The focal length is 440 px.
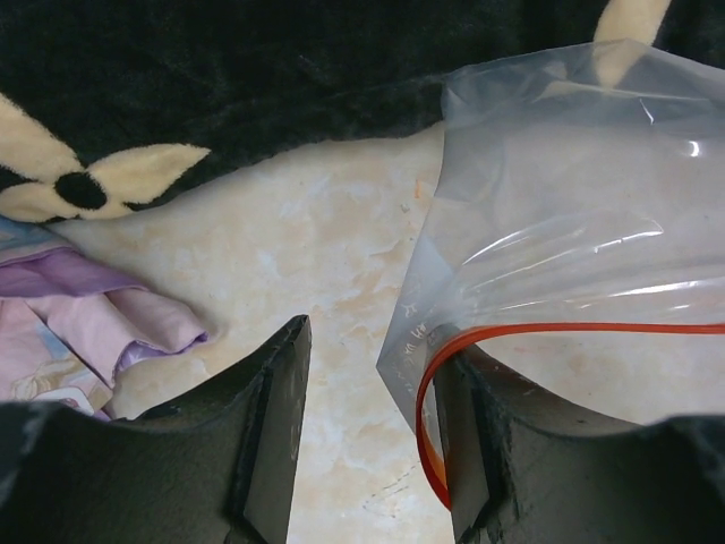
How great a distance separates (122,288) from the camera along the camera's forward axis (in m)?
0.310

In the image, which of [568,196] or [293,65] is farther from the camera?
[568,196]

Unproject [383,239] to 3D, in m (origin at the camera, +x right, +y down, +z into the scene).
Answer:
(0.011, -0.025, 0.336)

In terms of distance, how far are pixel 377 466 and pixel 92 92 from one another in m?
0.287

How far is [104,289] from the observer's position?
0.299 meters

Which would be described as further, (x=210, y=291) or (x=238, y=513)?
(x=210, y=291)

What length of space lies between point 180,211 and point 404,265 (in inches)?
7.08

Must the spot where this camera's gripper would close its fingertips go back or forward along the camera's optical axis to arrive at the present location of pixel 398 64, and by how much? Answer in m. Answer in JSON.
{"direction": "forward", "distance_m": 0.104}

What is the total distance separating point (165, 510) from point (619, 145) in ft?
1.186

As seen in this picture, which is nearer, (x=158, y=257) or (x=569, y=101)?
(x=569, y=101)

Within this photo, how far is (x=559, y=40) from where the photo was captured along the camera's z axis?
0.817 ft

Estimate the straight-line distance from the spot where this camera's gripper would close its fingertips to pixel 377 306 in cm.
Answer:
17.9

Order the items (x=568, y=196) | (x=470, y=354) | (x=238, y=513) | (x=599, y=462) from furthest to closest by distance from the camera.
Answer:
(x=568, y=196) > (x=470, y=354) > (x=238, y=513) > (x=599, y=462)

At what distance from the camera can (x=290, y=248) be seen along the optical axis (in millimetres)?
337

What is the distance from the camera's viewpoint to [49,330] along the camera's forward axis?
0.998 ft

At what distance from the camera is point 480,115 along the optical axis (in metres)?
0.301

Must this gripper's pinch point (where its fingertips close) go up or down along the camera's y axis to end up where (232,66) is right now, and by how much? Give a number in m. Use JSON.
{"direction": "up", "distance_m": 0.129}

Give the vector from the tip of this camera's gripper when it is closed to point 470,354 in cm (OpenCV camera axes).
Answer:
(2.4, 0.1, -4.0)

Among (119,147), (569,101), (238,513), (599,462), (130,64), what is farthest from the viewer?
(569,101)

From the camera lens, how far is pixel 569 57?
260 millimetres

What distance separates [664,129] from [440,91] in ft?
0.540

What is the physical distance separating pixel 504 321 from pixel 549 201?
0.316ft

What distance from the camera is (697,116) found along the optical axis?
0.288 metres

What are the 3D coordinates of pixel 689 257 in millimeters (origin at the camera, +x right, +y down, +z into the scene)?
(237, -11, 323)

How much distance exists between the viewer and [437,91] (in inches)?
10.90

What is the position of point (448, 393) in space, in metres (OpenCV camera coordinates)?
(0.021, 0.031, 0.115)

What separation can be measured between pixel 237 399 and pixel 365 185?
277 millimetres
